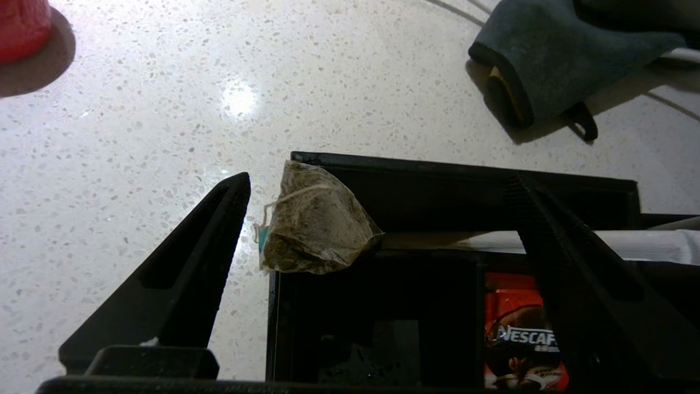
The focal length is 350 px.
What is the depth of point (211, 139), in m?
0.234
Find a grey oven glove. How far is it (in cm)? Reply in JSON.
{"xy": [547, 54], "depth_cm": 26.5}
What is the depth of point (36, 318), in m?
0.184
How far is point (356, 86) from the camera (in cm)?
26.9
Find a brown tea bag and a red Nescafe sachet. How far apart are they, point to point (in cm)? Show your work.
Brown tea bag: at (314, 226), depth ≈ 11.8 cm
Red Nescafe sachet: at (519, 333), depth ≈ 17.2 cm
Gap across the image ≈ 11.1 cm
Depth gap = 17.2 - 11.8 = 5.4 cm
Straight-line distance = √(gap across the image² + depth gap²) = √(11.1² + 5.4²) = 12.3 cm
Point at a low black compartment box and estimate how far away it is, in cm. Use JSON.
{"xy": [464, 180], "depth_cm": 14.9}
